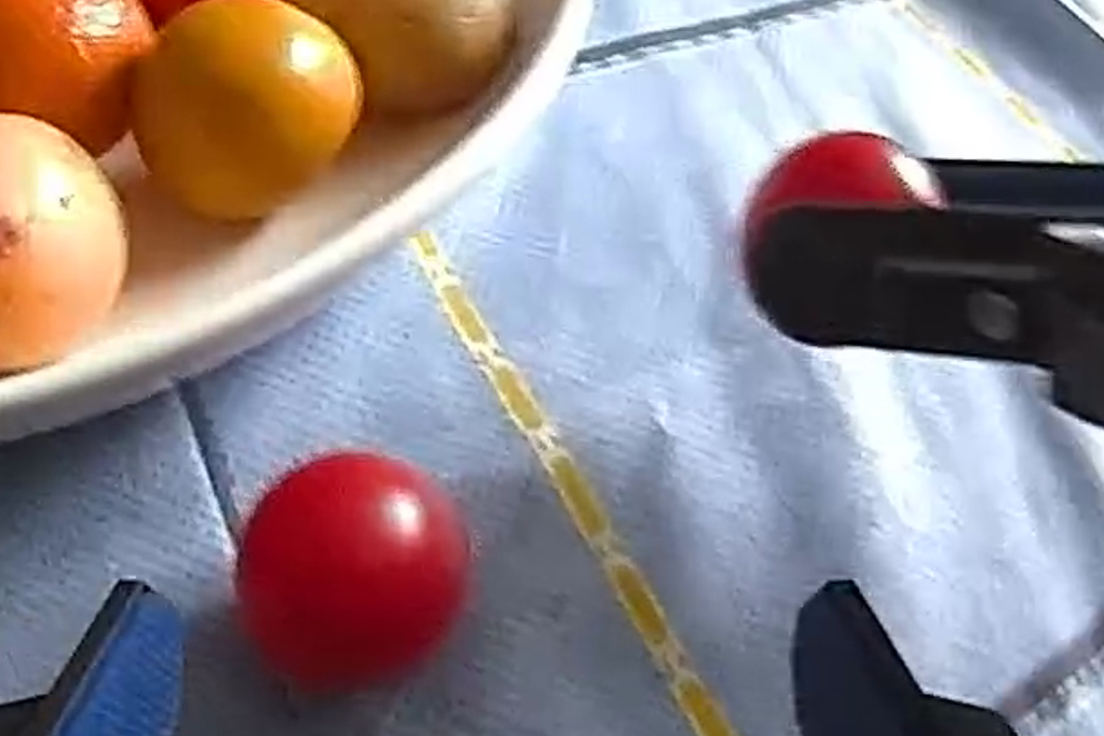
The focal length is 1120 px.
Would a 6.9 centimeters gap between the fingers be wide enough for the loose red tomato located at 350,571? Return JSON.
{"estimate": true}
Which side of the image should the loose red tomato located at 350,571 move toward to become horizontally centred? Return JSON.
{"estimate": "right"}
